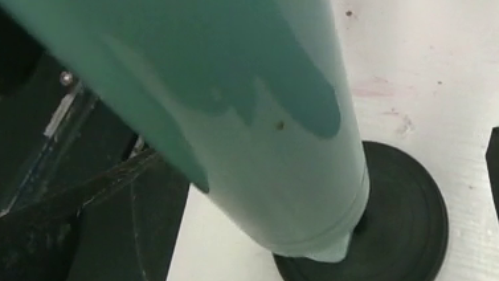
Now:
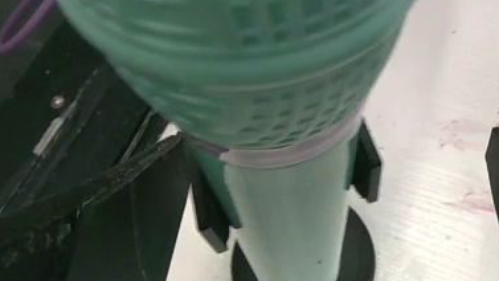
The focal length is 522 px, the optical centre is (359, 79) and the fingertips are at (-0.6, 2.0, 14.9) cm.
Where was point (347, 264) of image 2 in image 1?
[412, 223]
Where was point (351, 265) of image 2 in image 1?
[418, 225]
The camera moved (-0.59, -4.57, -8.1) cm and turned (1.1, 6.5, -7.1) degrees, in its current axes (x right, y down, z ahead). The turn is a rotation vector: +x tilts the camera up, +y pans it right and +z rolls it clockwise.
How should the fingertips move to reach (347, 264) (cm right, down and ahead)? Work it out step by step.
Same point in image 1: (412, 223)
Lens distortion: small
Without the rotation = (412, 223) rotated by (-1.1, -6.5, 7.1) degrees = (334, 235)
Shift in y = 235 − 264 = -29 px
Pixels from centre = 235 − 79 = 156 px
Depth = (focal length × move down − pixels from centre × move ahead) / shift = (522 × (-4.57) − 156 × (-8.1)) / (-29) = (-2385.54 − (-1263.6)) / (-29) = -1121.94 / (-29) = 38.7 cm
Right of the camera = (x − centre x) × depth / focal length = (347 − 359) × 38.7 / 522 = -0.9 cm
Down from the camera = (y − centre y) × depth / focal length = (264 − 79) × 38.7 / 522 = 13.7 cm
Offset = (right, down, depth) − fingertips = (-0.9, 13.7, 38.7) − (-0.6, 2.0, 14.9) = (-0.3, 11.7, 23.8) cm
Between the fingers? no
